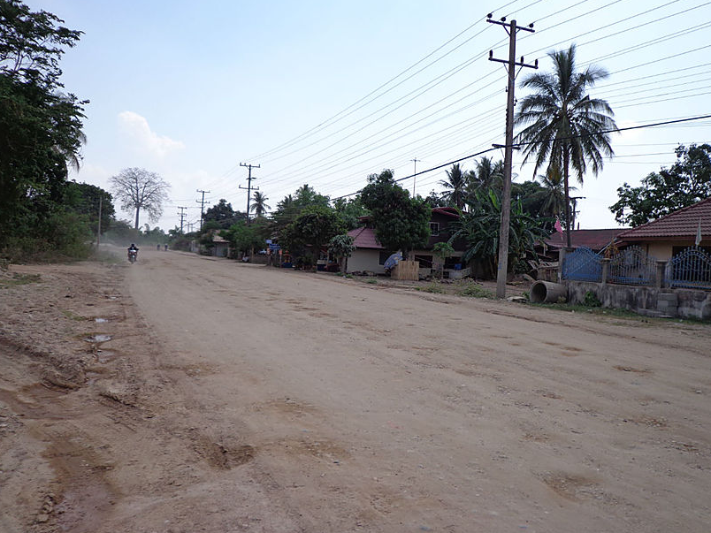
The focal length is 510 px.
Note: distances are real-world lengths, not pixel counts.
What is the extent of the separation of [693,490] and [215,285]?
17.8 metres

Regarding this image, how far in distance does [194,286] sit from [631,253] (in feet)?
50.0

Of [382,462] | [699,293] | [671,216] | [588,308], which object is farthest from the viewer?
[671,216]

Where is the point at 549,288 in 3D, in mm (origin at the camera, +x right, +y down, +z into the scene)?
(7217, 825, 18892)

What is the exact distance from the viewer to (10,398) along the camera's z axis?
17.8 feet

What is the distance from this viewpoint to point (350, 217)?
146ft

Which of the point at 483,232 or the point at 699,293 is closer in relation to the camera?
the point at 699,293

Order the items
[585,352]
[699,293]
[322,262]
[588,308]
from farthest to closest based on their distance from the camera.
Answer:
1. [322,262]
2. [588,308]
3. [699,293]
4. [585,352]

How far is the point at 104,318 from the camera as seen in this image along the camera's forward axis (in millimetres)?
10797

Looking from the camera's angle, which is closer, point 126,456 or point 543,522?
point 543,522

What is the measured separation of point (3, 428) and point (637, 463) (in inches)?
212

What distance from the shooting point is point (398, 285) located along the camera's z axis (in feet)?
88.2

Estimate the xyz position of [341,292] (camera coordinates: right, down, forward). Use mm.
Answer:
(-522, 992, 19746)

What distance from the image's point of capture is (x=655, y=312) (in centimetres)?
1501

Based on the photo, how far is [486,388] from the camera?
6.10 m

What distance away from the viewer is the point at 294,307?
44.3 feet

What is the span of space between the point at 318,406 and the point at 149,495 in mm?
2106

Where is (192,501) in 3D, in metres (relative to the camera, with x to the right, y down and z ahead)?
(-1.06, 1.53, 3.35)

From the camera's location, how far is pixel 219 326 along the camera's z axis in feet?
33.0

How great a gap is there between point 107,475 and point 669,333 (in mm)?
11934

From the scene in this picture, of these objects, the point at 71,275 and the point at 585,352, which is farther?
the point at 71,275

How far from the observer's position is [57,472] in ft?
12.5

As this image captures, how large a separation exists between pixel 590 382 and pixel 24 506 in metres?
6.04
